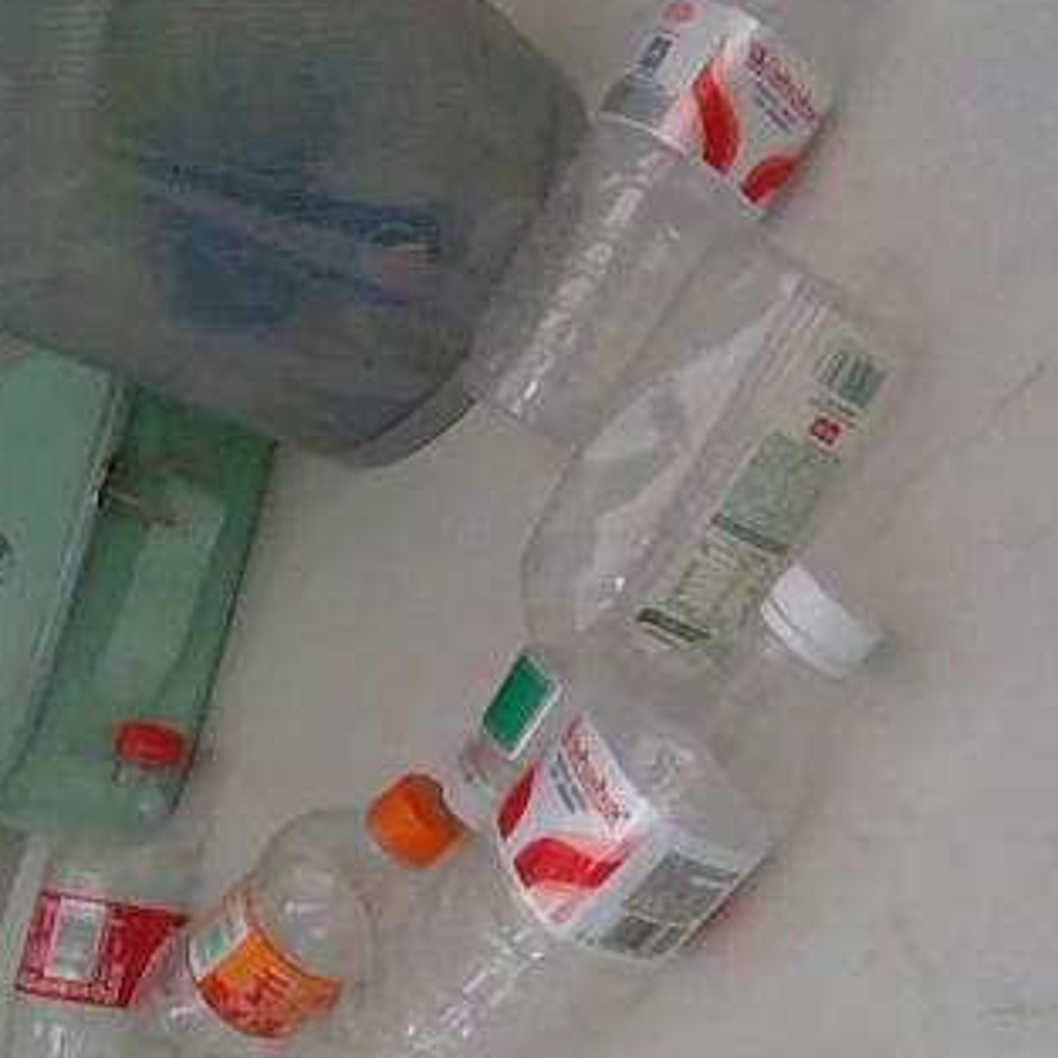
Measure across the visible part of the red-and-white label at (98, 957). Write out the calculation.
True size ≈ 4.3 cm
Edges: (91, 1002), (109, 902)
Apparent size = √((109 − 91)² + (1002 − 902)²) = 102 px
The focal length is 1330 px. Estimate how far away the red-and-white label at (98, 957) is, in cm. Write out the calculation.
Depth = focal length × true size / apparent size = 1330 × 4.3 / 102 = 56.1 cm
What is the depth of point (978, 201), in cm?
41.8
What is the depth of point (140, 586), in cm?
62.1
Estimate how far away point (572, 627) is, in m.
0.405
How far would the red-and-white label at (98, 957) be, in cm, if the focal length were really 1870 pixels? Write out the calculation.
Depth = focal length × true size / apparent size = 1870 × 4.3 / 102 = 78.8 cm
